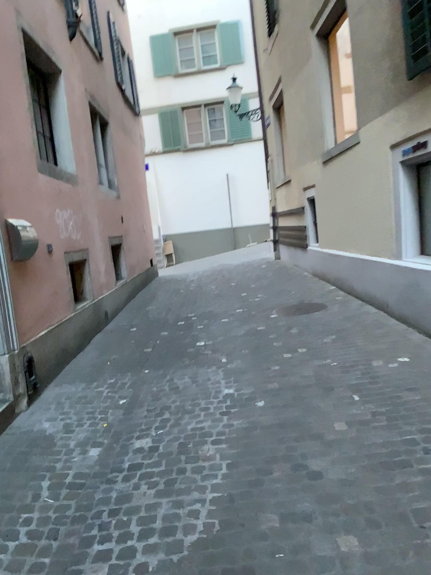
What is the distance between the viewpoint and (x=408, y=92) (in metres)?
4.28

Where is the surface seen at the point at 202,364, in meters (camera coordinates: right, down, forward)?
(-0.12, 0.78, 4.53)

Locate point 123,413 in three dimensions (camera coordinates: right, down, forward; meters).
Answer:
(-0.68, 0.98, 3.55)

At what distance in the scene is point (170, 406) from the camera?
3.59 m

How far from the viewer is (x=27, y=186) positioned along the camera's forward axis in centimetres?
421

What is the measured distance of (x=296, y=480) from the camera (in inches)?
96.2

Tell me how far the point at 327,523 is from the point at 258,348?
2698mm

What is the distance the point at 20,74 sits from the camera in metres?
4.35

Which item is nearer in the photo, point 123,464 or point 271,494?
point 271,494

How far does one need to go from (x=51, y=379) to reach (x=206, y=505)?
2.51 metres

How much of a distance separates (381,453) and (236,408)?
1.12m

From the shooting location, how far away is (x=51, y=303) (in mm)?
4547

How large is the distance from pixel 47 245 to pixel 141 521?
3126 mm

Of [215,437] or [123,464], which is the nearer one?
[123,464]

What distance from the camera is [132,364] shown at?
4.78 metres

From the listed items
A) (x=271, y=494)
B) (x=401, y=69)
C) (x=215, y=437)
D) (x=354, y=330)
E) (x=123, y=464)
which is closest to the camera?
(x=271, y=494)

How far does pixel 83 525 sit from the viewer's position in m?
2.30

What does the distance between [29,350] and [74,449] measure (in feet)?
3.63

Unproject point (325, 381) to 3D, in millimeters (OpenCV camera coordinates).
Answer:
(850, 771, 3656)

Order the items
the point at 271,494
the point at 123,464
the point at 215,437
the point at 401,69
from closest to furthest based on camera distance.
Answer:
the point at 271,494 → the point at 123,464 → the point at 215,437 → the point at 401,69

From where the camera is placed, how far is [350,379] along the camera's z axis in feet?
11.9

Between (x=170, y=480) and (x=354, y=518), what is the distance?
980 mm

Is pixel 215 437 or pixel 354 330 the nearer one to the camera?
pixel 215 437
